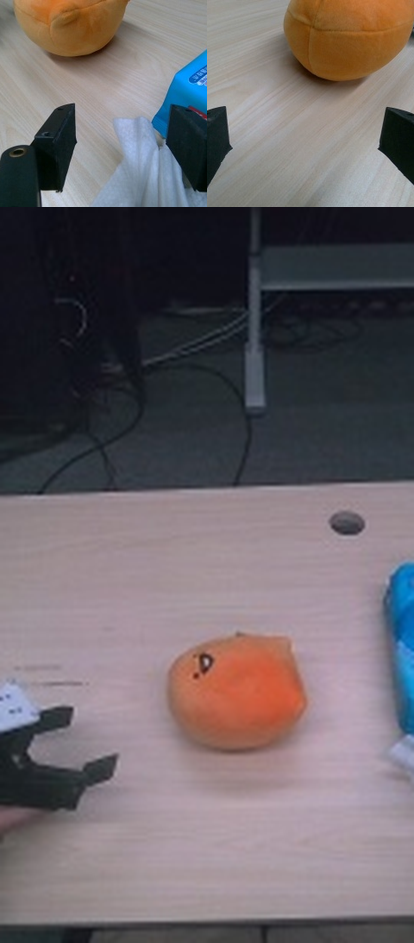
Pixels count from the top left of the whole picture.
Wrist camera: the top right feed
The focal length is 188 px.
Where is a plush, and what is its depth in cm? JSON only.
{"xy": [347, 34], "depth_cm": 14.7}
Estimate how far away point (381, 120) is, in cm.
19.2
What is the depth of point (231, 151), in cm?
14.6
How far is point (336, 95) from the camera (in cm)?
20.6
